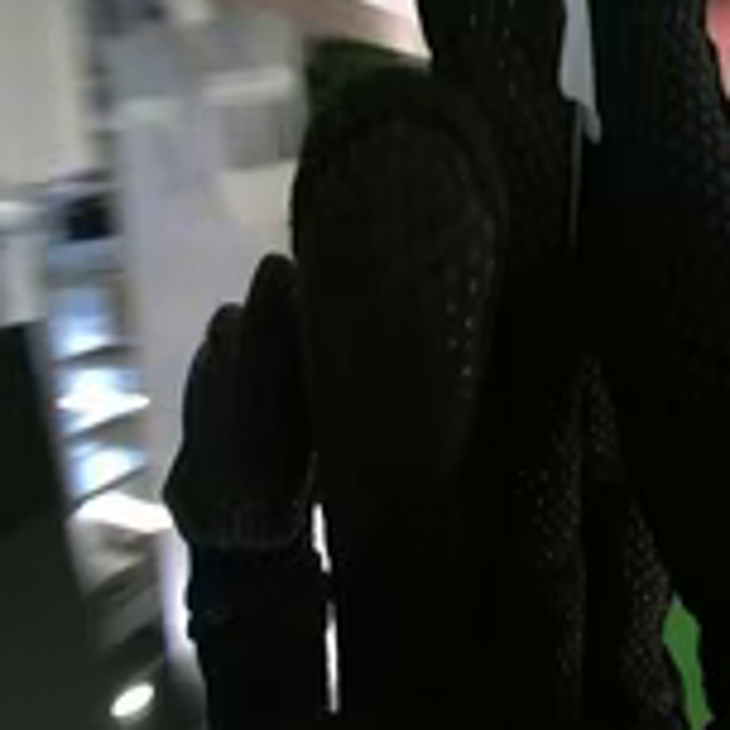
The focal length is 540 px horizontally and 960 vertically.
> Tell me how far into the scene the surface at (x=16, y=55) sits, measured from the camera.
1.82 m
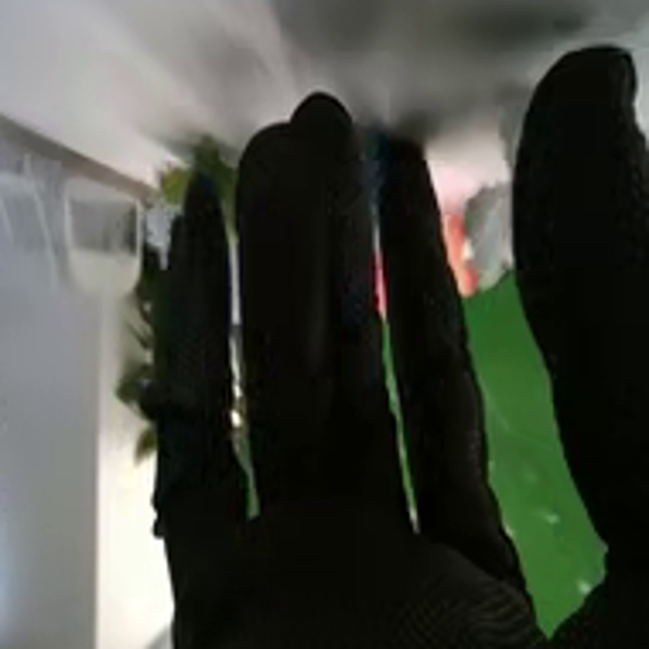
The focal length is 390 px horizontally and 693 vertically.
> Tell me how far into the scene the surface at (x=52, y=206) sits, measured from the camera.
2.56 m
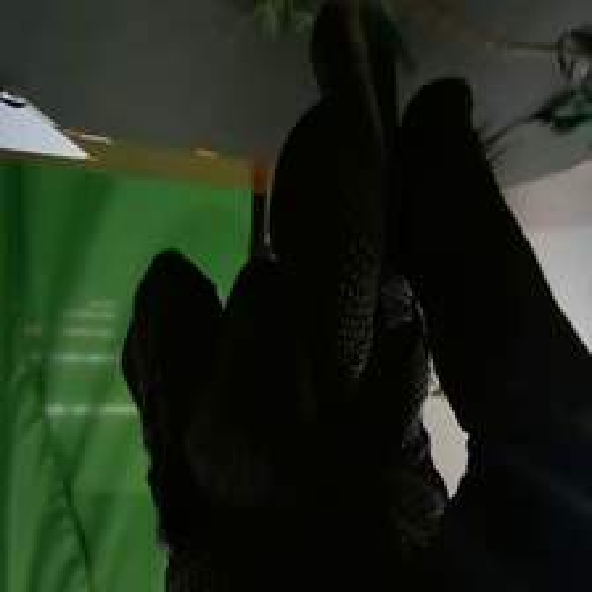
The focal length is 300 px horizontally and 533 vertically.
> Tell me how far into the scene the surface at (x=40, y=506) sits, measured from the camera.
1.17 m
